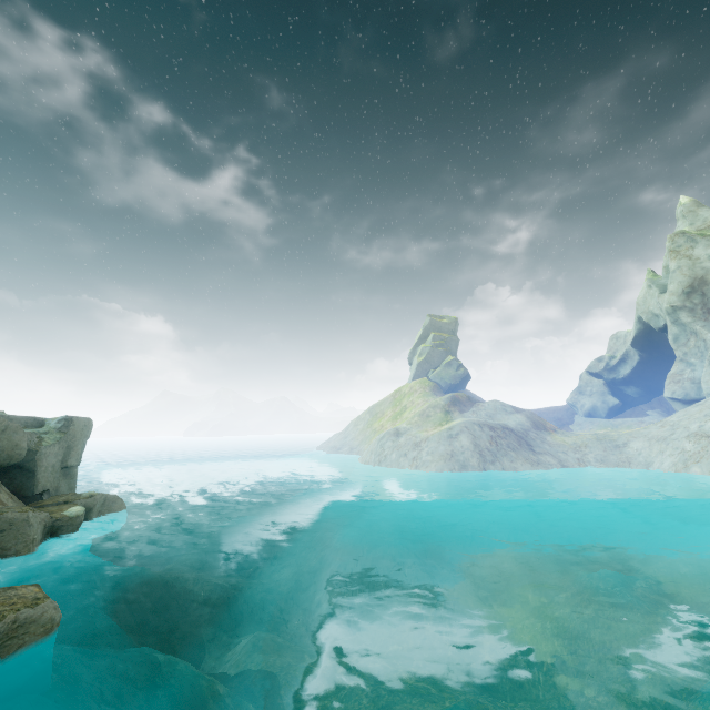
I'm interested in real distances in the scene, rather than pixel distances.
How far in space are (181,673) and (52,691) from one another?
468 centimetres

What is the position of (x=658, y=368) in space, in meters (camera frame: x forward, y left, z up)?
(55.56, -47.49, -2.17)

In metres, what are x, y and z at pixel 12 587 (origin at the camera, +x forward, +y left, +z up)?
(8.11, 7.82, -5.31)

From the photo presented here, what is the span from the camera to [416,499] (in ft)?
94.1

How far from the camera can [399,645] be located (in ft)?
62.5

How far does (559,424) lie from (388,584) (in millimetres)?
47971

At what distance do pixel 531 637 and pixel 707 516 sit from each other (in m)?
16.2

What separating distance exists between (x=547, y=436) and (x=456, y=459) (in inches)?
485

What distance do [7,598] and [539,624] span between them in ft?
72.2

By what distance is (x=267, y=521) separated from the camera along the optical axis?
1361 inches

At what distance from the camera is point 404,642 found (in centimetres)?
1909

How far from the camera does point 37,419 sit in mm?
21328

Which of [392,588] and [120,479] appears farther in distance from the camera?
[120,479]

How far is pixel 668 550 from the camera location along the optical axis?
66.8ft

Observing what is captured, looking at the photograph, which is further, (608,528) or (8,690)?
(608,528)

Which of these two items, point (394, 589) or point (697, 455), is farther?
point (697, 455)

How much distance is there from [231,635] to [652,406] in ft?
205

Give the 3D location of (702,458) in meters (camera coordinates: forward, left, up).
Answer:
(27.34, -26.79, -7.99)

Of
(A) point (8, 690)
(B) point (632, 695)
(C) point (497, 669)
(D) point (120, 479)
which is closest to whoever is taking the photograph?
(A) point (8, 690)

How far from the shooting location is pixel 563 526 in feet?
78.6

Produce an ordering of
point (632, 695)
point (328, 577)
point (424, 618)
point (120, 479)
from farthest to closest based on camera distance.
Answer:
1. point (120, 479)
2. point (328, 577)
3. point (424, 618)
4. point (632, 695)

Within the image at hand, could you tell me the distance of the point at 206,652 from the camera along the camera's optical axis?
782 inches

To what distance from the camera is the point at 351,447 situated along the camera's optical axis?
57781 mm
